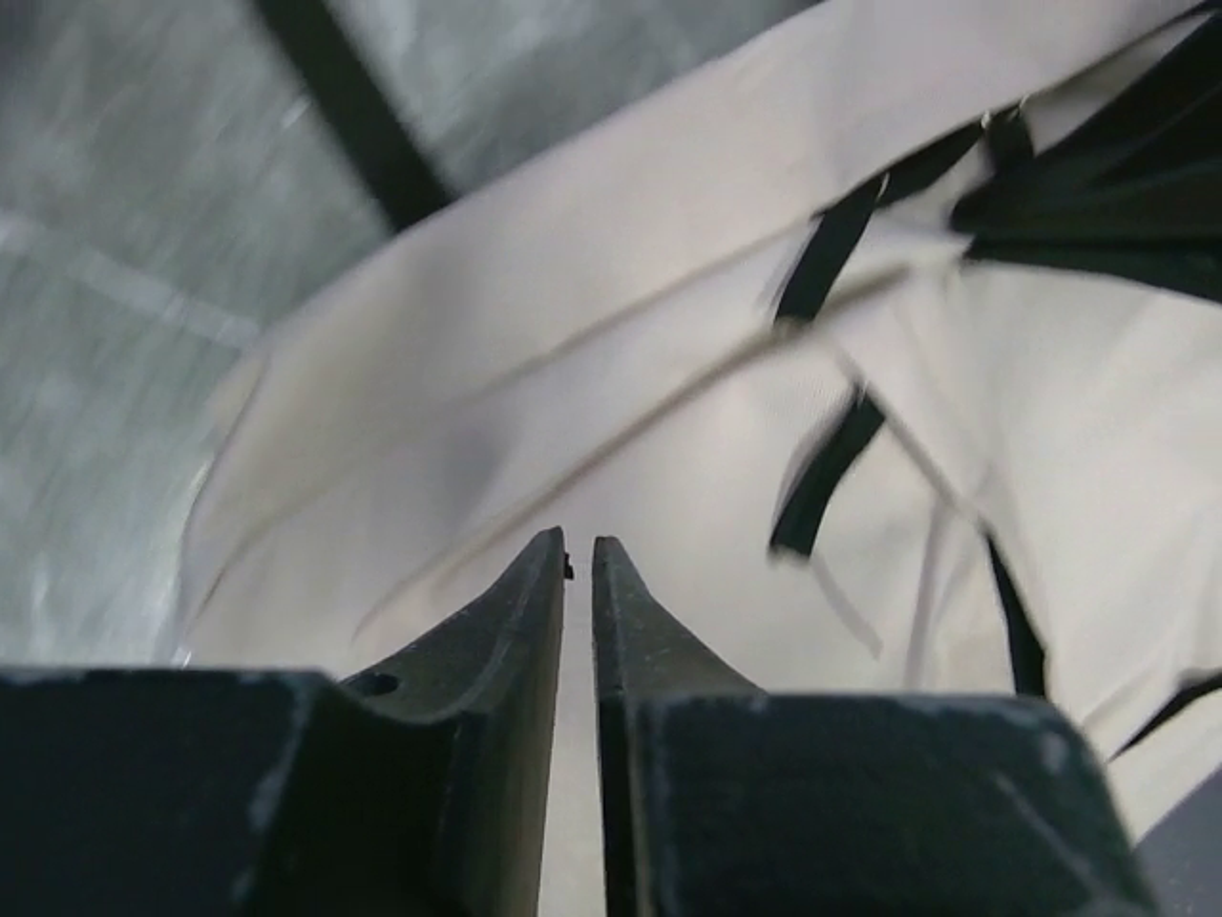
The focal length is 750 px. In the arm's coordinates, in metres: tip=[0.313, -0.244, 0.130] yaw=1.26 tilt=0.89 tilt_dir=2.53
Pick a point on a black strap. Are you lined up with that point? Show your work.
Black strap: pixel (379, 148)
Spot straight below the gripper: (507, 514)
Gap right in the picture ~ -0.034 m
Gap up in the picture ~ 0.114 m
Picture right, in the arm's axes = (cos(yaw), sin(yaw)) = (cos(1.26), sin(1.26)) = (0.306, 0.952)
Picture up, in the arm's axes = (-sin(yaw), cos(yaw)) = (-0.952, 0.306)
Move = gap right * picture right + gap up * picture up = -0.034 * (0.306, 0.952) + 0.114 * (-0.952, 0.306) = (-0.119, 0.003) m
Goal = tip + move = (0.313, -0.244) + (-0.119, 0.003) = (0.194, -0.241) m
Length of the move = sqrt((-0.119)**2 + 0.003**2) = 0.119 m
Lined up (within 0.02 m)? 0.119 >= 0.02, so no
